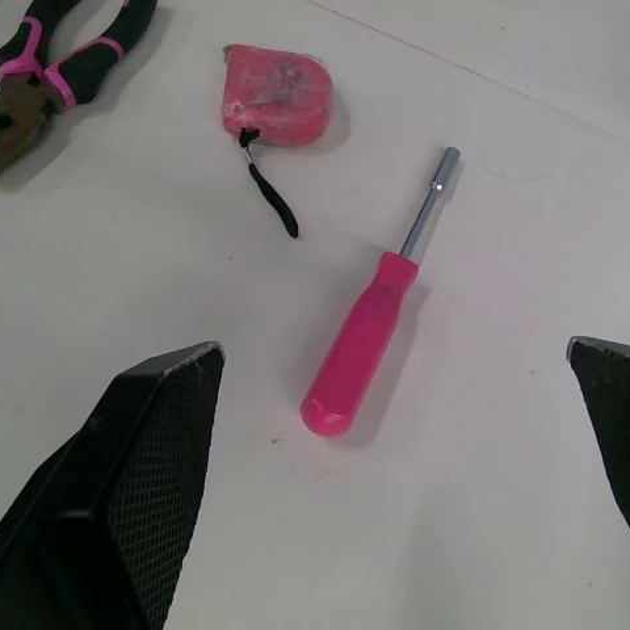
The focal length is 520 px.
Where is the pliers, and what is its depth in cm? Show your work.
Location: (40, 91)
Edge pixels: (8, 43), (84, 103)
Span in pixels = sqrt((84 - 8)**2 + (103 - 43)**2) = 97 px
Physical span ~ 4.7 cm
Distance from the camera = focal length * physical span / span in pixels = 520 * 4.7 / 97 = 25.2 cm
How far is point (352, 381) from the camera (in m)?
0.198
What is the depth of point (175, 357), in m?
0.088
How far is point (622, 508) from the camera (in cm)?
8.4
